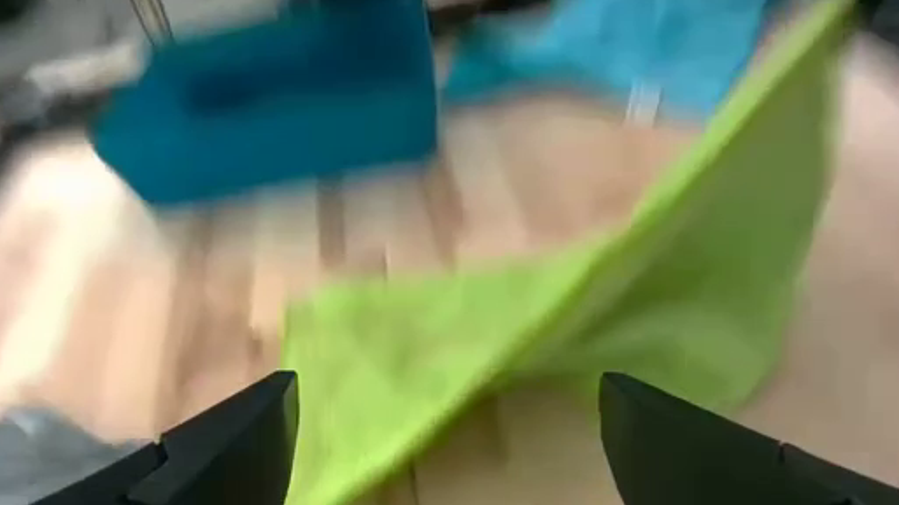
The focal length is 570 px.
Question: Along the gripper's axis, how far is the lime green towel located at (656,305) ahead of the jaws? I need it in inches.
Answer: about 5.9in

Question: lateral offset of the lime green towel located at (656,305) from the gripper fingers? I need it in inches.
Answer: right: 4.3in

